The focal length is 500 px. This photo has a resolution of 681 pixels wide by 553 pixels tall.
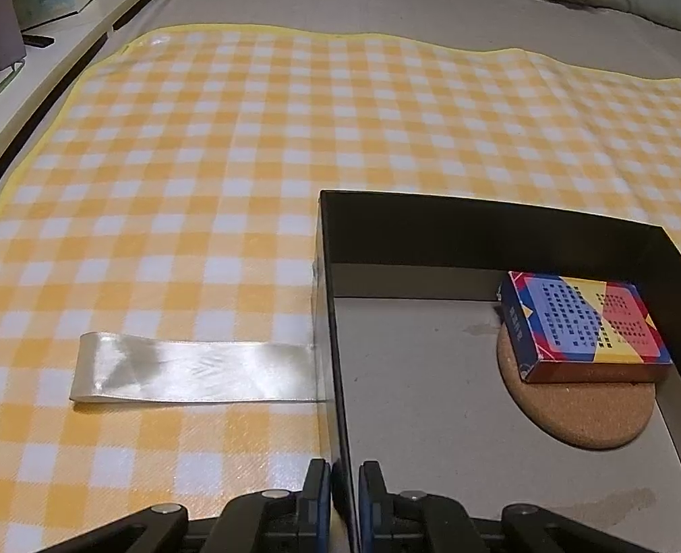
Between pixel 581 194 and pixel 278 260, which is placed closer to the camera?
pixel 278 260

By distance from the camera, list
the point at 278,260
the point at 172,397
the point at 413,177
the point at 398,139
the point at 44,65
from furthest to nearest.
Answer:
the point at 44,65 → the point at 398,139 → the point at 413,177 → the point at 278,260 → the point at 172,397

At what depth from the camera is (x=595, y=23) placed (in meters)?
0.721

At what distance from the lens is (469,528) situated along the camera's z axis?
0.081m

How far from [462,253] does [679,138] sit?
1.348 feet

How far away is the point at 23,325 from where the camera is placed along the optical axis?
0.238 metres

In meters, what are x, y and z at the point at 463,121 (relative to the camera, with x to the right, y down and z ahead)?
(0.110, -0.144, 0.435)

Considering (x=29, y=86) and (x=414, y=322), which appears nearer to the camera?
(x=414, y=322)

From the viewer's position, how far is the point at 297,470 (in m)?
0.201

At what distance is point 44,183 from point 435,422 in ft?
1.040

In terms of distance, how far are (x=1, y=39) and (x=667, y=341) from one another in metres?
0.680

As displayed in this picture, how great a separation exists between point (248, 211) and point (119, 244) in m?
0.084

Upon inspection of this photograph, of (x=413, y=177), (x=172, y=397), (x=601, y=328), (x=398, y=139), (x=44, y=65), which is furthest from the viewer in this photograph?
(x=44, y=65)

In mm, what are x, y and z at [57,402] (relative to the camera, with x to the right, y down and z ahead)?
(-137, 56, 209)

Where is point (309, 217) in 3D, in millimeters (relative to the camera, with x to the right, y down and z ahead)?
(-20, -38, 317)

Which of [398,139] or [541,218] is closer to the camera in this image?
[541,218]

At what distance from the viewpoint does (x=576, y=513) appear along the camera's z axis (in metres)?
0.193

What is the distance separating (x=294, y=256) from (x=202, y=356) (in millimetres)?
86

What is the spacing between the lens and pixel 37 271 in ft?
0.873

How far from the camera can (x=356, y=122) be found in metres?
0.411

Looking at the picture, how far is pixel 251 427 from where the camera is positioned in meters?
0.213

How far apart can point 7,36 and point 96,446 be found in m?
0.515

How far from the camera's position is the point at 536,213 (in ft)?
0.787
